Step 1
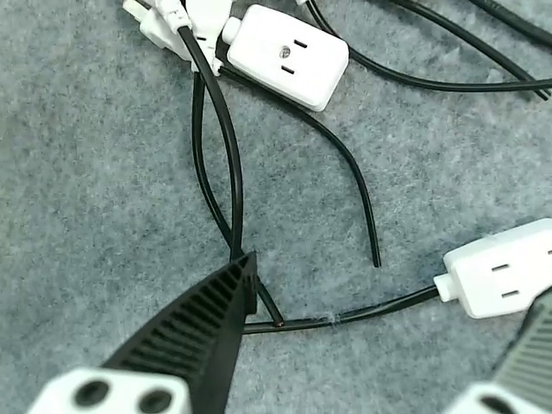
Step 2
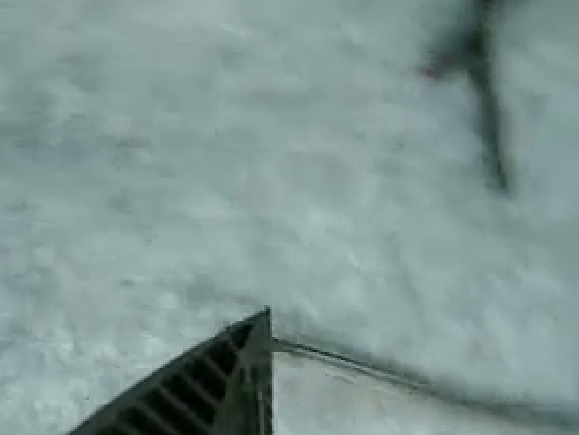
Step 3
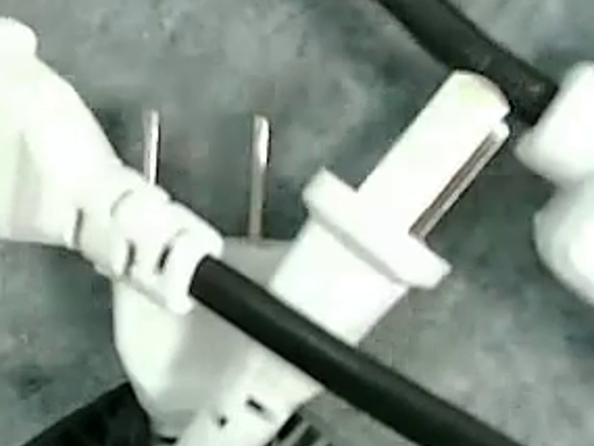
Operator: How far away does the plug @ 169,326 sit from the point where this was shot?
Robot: Its depth is about 106 millimeters.
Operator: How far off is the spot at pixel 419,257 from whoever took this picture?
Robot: Close to 94 millimeters.
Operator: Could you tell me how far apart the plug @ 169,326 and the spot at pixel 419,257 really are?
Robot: 30 millimeters or so.
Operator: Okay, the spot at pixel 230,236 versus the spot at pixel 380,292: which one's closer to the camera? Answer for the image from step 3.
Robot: Should be the spot at pixel 380,292.
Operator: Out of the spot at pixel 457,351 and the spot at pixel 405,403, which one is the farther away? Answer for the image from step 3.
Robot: The spot at pixel 457,351 is more distant.
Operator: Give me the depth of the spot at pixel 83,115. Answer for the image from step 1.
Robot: Maybe 209 millimeters.
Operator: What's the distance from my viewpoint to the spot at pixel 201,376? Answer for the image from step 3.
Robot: Depth: 107 millimeters.
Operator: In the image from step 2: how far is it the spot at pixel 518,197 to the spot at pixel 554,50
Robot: The distance is about 34 millimeters.
